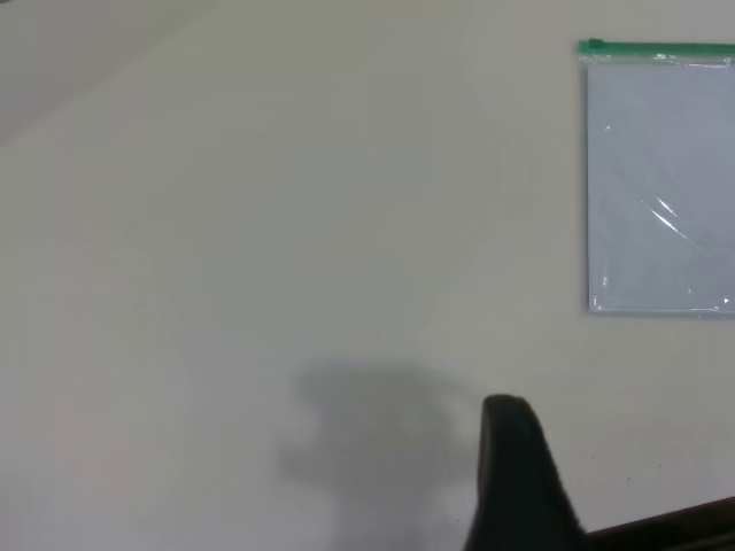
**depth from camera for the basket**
Not in frame

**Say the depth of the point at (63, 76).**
63.3 cm

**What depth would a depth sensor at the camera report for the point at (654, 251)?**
58.1 cm

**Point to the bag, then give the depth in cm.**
(660, 177), 58.8 cm

